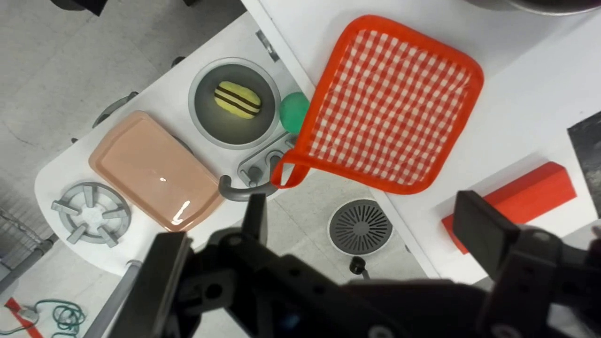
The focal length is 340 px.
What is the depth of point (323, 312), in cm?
7.5
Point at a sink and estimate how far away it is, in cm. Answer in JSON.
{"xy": [202, 122], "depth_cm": 61.6}
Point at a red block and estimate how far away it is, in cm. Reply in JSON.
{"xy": [530, 195], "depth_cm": 25.0}
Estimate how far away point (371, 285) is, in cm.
9.5
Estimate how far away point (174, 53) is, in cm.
98.7
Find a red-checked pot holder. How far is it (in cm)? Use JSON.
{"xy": [389, 105], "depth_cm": 23.0}
